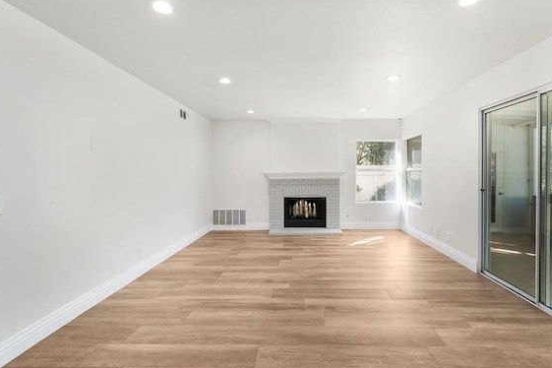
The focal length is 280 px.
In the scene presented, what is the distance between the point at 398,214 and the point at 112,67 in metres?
5.67

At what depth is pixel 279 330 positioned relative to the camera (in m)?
2.20

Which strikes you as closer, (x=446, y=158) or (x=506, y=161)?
(x=506, y=161)

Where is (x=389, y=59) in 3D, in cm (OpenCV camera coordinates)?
(113, -124, 273)

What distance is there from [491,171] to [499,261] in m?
1.02

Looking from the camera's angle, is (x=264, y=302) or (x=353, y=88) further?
(x=353, y=88)

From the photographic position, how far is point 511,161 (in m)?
2.89

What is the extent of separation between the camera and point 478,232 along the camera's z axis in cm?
331

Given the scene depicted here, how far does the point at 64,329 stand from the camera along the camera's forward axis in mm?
2290

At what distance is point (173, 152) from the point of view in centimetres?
432

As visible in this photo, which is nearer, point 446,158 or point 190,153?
point 446,158

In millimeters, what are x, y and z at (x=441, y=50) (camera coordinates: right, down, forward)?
(1528, -1230, 2522)

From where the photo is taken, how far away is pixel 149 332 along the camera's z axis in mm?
2231

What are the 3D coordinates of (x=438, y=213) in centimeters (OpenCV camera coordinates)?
(253, 45, 427)

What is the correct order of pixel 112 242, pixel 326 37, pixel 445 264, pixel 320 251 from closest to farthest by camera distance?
pixel 326 37 → pixel 112 242 → pixel 445 264 → pixel 320 251

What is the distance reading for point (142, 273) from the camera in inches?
137

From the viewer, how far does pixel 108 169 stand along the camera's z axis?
2.88m

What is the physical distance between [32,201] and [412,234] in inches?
217

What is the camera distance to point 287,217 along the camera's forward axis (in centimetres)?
613

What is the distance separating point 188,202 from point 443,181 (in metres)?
4.09

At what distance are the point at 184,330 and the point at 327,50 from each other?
2.67 m

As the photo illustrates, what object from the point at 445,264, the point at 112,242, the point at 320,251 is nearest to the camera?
the point at 112,242

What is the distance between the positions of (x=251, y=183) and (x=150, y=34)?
404 centimetres
